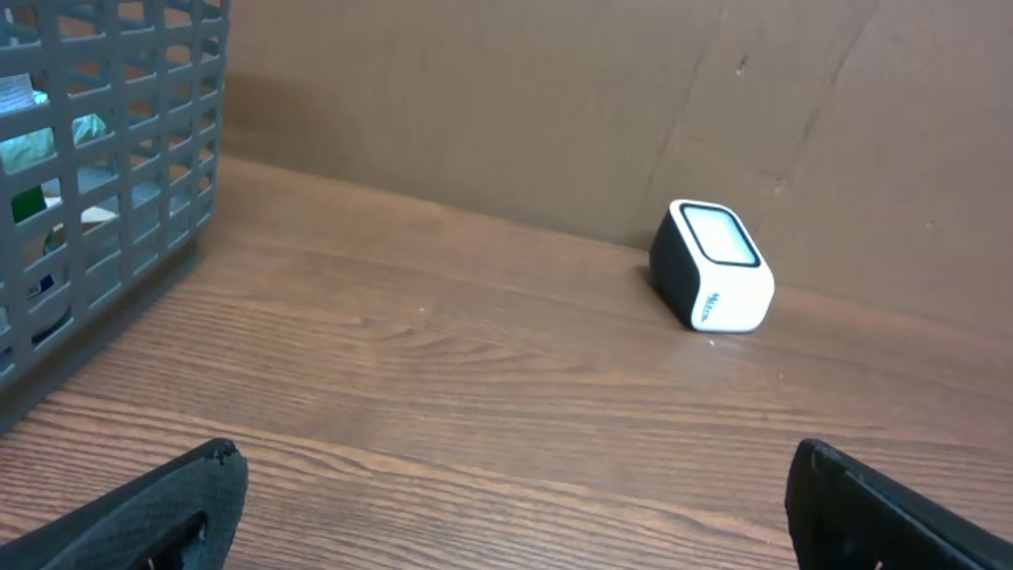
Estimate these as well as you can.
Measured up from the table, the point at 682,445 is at 0 mm.
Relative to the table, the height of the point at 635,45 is 216 mm.
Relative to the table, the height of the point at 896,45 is 278 mm.
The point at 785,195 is 105 mm above the table.
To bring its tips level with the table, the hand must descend 168 mm.
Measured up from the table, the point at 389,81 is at 120 mm.
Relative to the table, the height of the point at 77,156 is 135 mm.
